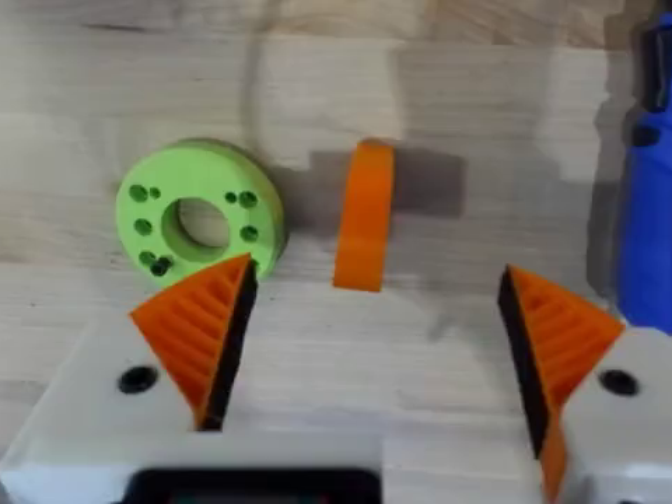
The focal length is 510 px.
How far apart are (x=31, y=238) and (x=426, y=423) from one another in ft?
0.894

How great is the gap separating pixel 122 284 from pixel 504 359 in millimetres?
240

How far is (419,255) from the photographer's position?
11.45 inches

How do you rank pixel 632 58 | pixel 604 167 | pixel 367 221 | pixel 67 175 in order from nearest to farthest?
pixel 367 221 → pixel 632 58 → pixel 604 167 → pixel 67 175

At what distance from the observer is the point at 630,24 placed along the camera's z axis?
230mm

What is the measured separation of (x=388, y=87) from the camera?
0.255 m

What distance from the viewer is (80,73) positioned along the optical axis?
0.270 meters

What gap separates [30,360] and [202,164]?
203 millimetres

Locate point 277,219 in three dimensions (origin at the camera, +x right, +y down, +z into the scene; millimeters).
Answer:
(-31, -18, 275)

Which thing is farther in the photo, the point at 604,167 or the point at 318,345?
the point at 318,345

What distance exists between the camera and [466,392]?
32.8 centimetres

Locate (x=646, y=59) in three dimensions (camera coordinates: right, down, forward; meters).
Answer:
(0.135, -0.084, 0.215)

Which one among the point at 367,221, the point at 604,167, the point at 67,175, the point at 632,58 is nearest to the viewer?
the point at 367,221

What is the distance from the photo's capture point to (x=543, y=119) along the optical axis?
0.826 ft

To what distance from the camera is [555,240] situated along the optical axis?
27.8 cm

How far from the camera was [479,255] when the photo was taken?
0.940ft

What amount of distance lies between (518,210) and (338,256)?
0.121 meters

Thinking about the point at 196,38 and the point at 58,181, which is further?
the point at 58,181

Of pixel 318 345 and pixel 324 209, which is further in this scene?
pixel 318 345

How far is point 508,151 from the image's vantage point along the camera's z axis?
0.855 ft

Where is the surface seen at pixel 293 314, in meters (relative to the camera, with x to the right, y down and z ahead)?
(-0.026, 0.038, 0.317)

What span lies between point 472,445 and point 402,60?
25.3cm

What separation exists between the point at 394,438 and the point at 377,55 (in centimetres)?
24.8
